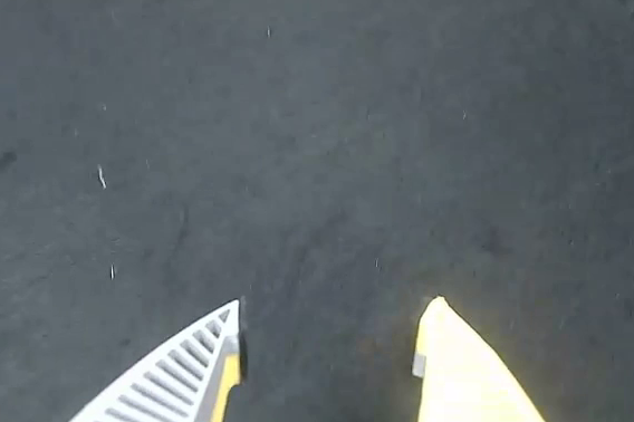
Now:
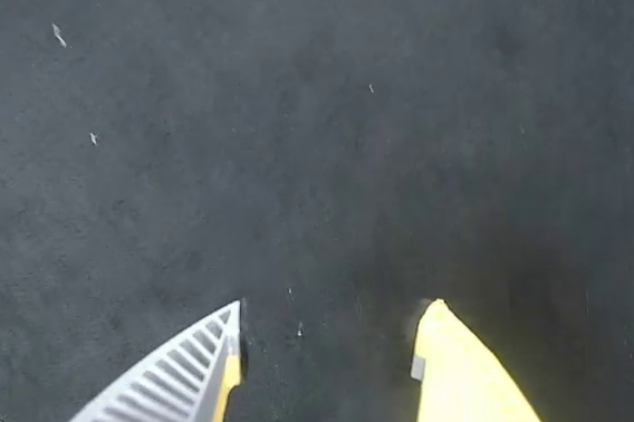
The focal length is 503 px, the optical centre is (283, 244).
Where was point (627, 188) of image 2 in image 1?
[602, 386]
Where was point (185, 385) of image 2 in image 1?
on the gripper
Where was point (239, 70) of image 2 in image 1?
[255, 237]
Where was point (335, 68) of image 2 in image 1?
[340, 246]
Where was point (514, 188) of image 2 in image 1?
hidden
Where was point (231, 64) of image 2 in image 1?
[248, 230]
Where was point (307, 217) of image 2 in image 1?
[304, 380]
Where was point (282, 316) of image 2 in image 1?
out of view
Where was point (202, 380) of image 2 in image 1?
on the gripper
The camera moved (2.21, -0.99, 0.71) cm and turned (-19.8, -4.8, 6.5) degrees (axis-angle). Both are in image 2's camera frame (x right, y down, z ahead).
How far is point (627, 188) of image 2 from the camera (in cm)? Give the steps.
In image 1: (602, 386)
Lens distortion: small
Corrected for the turn = (602, 386) rotated by (19.8, 4.8, -6.5) degrees = (660, 171)
Parallax in x = 660 - 627 = 33 px
Pixels from centre = 660 - 283 = 377 px
Depth = (focal length * move right - pixels from centre * move ahead) / parallax = (503 * 2.21 - 377 * 0.71) / 33 = (1111.63 - 267.67) / 33 = 843.96 / 33 = 25.6 cm
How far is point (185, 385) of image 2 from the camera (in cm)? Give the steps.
In image 1: it moves with the camera, so can't triangulate
Depth by eye: about 9.9 cm
